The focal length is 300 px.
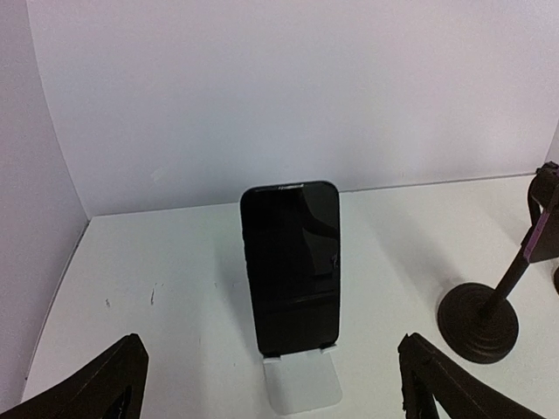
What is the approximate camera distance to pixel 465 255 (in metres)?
0.376

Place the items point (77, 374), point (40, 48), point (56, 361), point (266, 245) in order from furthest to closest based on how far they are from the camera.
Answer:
point (40, 48) > point (56, 361) > point (266, 245) > point (77, 374)

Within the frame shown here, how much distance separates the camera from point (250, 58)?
1.289ft

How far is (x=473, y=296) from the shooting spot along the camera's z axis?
29.5 cm

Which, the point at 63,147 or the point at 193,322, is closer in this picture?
the point at 193,322

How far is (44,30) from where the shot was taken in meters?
0.302

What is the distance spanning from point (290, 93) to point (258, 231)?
29.3 centimetres

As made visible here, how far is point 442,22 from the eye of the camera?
381mm

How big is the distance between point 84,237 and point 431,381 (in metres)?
0.519

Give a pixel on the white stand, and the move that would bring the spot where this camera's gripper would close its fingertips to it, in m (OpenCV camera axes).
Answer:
[301, 385], offset (0.029, 0.119, 0.153)

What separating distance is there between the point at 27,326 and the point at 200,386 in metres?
0.251

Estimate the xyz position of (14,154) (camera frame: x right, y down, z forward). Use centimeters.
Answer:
(-34.5, -6.8, 29.1)

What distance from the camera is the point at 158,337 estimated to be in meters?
0.294

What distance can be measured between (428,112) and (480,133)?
0.559 feet

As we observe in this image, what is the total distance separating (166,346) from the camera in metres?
0.286

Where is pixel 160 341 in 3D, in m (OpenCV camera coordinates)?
(-0.123, 0.152, 0.290)

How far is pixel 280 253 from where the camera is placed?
0.218 m

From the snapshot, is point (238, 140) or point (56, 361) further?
point (238, 140)
